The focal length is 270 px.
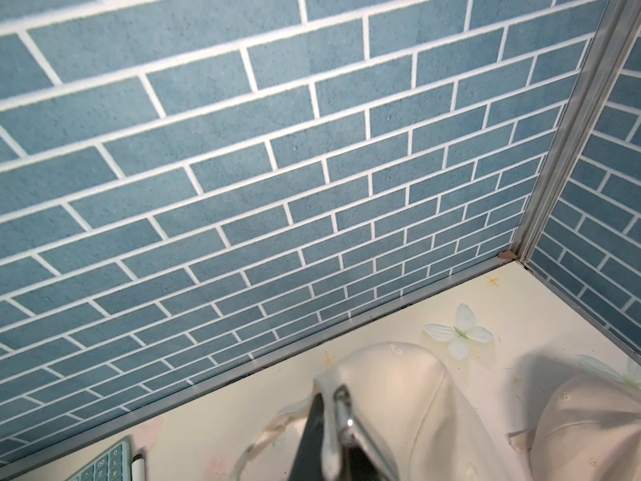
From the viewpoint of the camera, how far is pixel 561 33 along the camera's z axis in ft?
1.16

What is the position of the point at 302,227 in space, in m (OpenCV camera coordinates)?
(-0.026, -0.017, 0.406)

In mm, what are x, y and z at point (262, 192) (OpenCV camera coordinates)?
(-75, -57, 352)

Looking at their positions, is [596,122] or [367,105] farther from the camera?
[596,122]

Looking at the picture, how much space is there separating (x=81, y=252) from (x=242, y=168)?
8.24 inches

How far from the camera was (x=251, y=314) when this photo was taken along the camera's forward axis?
477 mm

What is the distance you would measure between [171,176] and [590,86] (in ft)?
1.91

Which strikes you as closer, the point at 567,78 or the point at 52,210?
the point at 52,210

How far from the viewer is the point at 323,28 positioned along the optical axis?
11.01 inches

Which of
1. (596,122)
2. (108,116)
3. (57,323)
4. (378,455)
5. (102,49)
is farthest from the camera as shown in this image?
(596,122)

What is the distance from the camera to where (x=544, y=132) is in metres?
0.44

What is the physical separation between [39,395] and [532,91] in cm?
85.9

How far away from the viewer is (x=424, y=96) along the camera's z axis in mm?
347

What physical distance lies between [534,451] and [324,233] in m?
0.41

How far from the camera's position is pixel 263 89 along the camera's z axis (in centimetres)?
29.0

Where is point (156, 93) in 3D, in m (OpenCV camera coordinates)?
(-0.155, -0.129, 0.263)

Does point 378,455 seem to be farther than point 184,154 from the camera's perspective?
No

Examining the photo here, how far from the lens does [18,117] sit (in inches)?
9.53

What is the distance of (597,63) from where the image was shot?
0.37m

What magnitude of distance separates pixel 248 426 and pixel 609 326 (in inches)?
27.93

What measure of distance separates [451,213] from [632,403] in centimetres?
32.3

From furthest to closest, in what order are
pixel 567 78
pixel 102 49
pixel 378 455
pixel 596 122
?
pixel 596 122
pixel 567 78
pixel 102 49
pixel 378 455

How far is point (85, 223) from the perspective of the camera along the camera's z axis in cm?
30.6
